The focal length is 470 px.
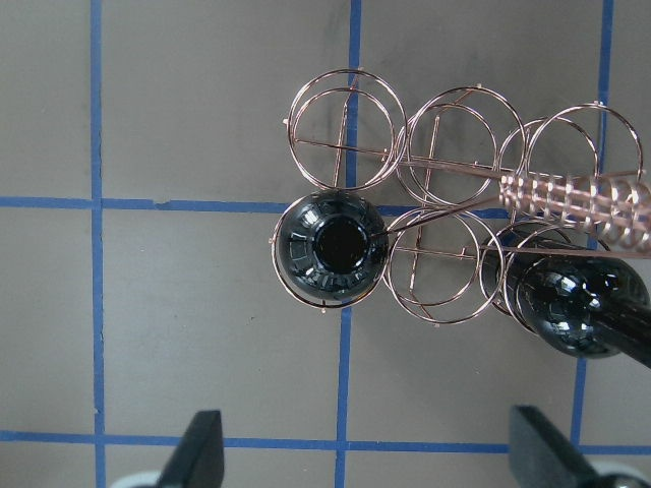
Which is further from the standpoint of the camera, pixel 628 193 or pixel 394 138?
pixel 394 138

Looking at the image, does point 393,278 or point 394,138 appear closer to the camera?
point 394,138

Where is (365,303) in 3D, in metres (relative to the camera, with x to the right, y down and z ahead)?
(0.034, 0.062, 0.464)

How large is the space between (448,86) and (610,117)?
0.523 ft

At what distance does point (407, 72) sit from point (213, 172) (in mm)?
207

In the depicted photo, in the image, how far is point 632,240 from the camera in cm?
13.1

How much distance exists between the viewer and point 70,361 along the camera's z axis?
46.7 centimetres

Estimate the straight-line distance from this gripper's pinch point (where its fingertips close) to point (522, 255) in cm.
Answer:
24.7

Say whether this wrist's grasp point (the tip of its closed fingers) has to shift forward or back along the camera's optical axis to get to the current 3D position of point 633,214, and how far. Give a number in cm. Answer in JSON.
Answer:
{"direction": "back", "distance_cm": 3.1}

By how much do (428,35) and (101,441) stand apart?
514 mm

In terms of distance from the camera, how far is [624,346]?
25.1 cm

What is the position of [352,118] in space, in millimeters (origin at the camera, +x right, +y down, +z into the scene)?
(20, -117, 448)

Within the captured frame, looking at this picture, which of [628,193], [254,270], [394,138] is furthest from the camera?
[254,270]

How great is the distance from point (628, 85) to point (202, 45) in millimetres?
405

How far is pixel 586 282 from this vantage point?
0.29 meters

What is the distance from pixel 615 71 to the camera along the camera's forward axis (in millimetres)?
444

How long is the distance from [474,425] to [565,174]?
0.27 metres

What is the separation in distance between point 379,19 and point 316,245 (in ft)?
1.05

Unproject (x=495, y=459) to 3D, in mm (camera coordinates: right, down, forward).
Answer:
(168, 223, 480)

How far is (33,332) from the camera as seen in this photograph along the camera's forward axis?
46.4cm

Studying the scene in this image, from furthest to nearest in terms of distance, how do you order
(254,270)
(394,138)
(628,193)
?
(254,270) > (394,138) > (628,193)

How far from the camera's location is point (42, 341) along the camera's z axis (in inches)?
18.31

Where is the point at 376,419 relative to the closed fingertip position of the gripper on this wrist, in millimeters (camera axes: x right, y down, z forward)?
(35, 120, 316)

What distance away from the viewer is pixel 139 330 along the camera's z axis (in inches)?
18.30

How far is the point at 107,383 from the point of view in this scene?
0.47 metres

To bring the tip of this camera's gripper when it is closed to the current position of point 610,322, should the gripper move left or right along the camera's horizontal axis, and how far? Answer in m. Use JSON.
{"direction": "right", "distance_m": 0.145}
